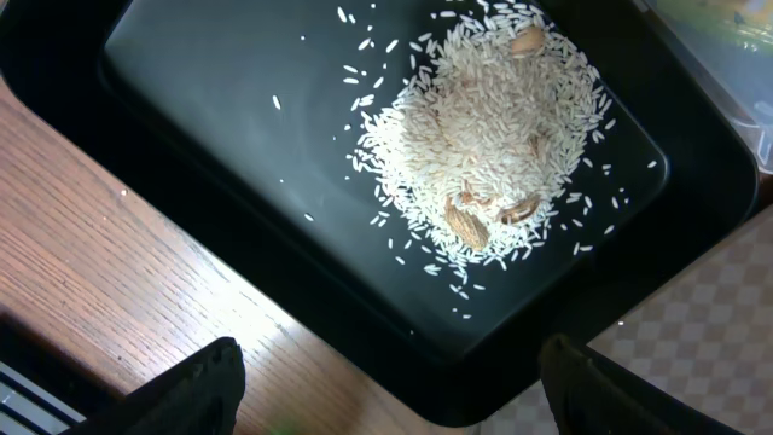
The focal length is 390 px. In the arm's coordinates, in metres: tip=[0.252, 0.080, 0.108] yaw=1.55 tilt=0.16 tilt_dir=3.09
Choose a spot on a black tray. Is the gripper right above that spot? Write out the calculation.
Black tray: at (454, 381)
Going straight down, the gripper lands at: (387, 218)
Offset right in the image ≈ 0.039 m
Offset up in the image ≈ -0.094 m
Image right, in the arm's axes = (cos(yaw), sin(yaw)) = (cos(1.55), sin(1.55)) = (0.021, 1.000)
Image up, in the arm's axes = (-sin(yaw), cos(yaw)) = (-1.000, 0.021)
Move = offset right × image right + offset up × image up = 0.039 × (0.021, 1.000) + (-0.094) × (-1.000, 0.021) = (0.095, 0.037) m
Goal = tip + move = (0.252, 0.080) + (0.095, 0.037) = (0.347, 0.117) m
Length of the move = √(0.095² + 0.037²) = 0.102 m
Lined up (within 0.02 m)? 0.102 ≥ 0.02, so no
